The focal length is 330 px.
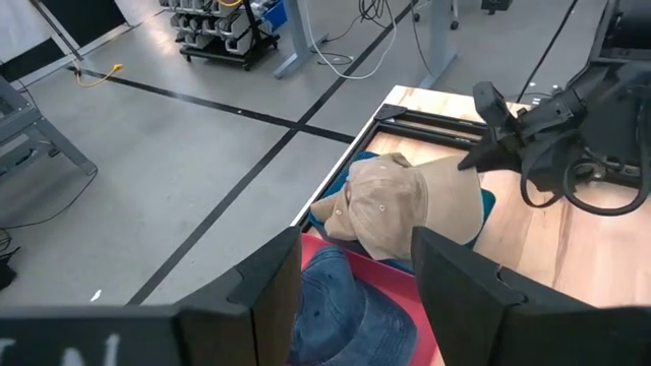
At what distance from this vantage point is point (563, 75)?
7.362ft

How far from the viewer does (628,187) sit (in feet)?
1.829

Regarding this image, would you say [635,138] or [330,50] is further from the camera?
[330,50]

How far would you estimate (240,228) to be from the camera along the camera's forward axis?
5.945 feet

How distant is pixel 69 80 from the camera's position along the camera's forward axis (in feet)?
12.114

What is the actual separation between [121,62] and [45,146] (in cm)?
195.7

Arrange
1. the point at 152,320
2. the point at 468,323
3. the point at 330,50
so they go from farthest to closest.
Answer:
the point at 330,50, the point at 468,323, the point at 152,320

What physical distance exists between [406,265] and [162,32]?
15.905 ft

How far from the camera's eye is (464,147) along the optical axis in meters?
0.687

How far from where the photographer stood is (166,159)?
2.356 m

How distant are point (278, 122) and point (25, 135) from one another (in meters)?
1.707

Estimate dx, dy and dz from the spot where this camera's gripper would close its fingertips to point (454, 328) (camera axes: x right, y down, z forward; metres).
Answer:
(0.020, 0.015, -0.032)

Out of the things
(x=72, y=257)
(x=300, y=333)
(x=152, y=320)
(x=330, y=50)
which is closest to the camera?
(x=152, y=320)

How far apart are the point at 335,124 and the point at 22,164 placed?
2.081 m

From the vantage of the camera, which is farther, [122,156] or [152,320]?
[122,156]

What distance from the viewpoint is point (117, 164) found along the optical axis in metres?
2.420

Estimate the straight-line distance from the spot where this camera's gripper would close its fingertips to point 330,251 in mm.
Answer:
384

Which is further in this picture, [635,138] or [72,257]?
[72,257]

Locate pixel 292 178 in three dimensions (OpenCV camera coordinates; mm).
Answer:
(-218, -47, 2011)

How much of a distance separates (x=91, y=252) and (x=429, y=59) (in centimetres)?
261.4

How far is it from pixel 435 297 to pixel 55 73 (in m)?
5.251

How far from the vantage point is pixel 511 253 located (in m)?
0.519

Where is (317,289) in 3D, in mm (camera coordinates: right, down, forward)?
(-14, 138, 439)

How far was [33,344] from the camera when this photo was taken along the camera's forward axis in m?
0.034

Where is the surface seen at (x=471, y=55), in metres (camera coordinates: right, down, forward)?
(1.140, -1.041, 2.601)

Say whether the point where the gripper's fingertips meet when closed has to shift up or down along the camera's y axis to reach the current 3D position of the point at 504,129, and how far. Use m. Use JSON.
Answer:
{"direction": "up", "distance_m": 0.086}

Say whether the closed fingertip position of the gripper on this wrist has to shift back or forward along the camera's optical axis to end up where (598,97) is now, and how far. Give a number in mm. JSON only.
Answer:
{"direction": "forward", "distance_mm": 180}
